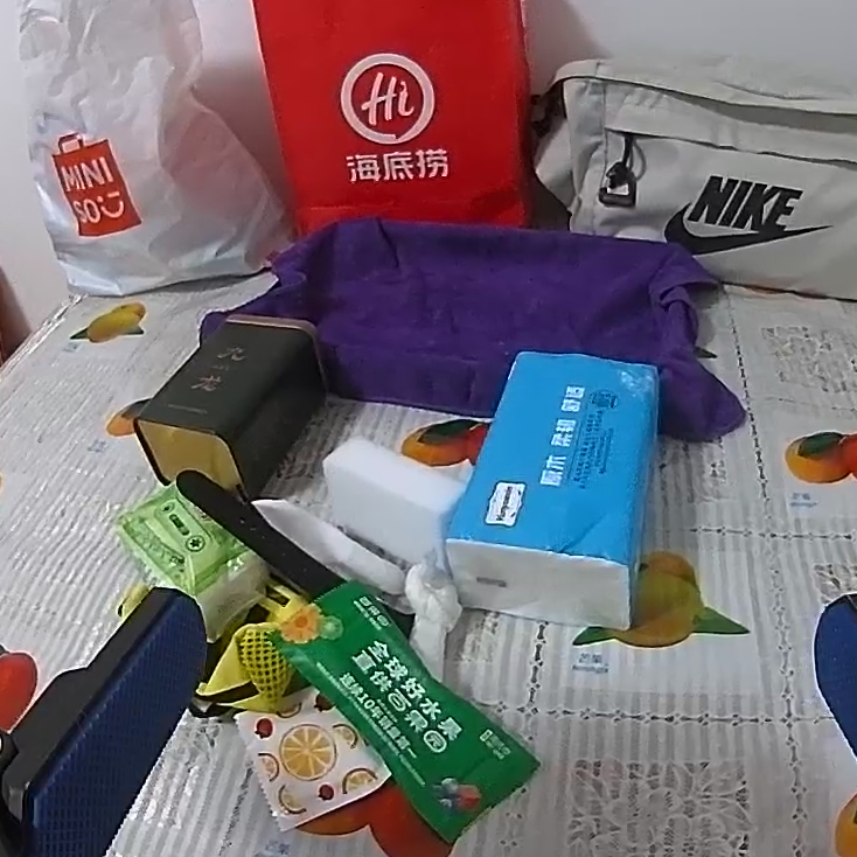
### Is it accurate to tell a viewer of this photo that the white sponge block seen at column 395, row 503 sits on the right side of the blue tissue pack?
no

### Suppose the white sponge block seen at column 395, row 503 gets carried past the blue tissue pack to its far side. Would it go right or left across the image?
right

